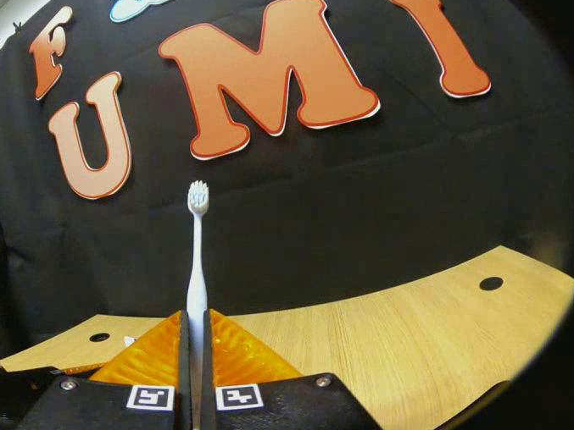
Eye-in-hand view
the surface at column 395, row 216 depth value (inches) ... 19.8
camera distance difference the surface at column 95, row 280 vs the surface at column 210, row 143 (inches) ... 4.8
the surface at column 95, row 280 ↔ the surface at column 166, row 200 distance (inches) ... 15.0
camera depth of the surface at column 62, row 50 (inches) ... 17.2
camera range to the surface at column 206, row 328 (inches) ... 4.8
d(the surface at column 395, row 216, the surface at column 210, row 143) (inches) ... 15.4
